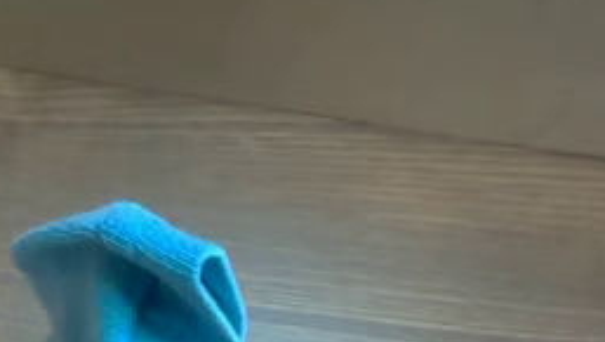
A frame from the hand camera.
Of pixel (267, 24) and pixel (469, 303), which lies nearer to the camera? pixel (267, 24)
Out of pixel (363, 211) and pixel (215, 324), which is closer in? pixel (215, 324)
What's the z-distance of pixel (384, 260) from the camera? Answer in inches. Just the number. 23.4
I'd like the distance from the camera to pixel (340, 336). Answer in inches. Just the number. 22.0
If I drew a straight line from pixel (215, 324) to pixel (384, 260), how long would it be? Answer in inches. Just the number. 19.6
